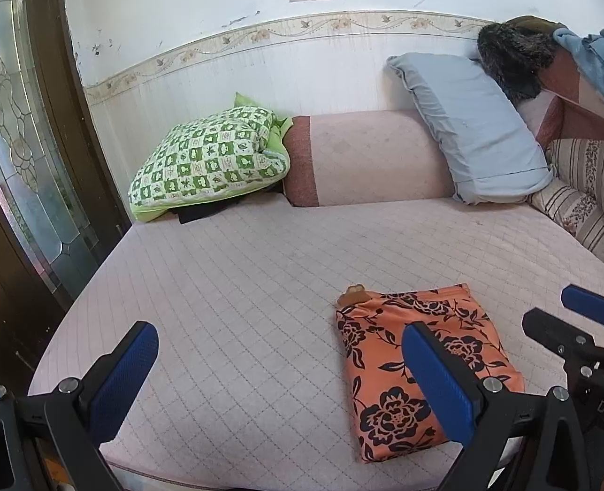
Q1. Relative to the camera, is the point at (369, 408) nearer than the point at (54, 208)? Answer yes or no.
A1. Yes

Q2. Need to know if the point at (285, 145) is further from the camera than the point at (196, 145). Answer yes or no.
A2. Yes

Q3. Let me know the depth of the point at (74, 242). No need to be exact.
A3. 90 centimeters

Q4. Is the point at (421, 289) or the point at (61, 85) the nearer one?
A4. The point at (421, 289)

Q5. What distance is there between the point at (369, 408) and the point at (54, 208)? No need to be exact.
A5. 118 centimeters

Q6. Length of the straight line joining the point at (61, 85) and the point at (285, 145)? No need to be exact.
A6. 100 centimeters

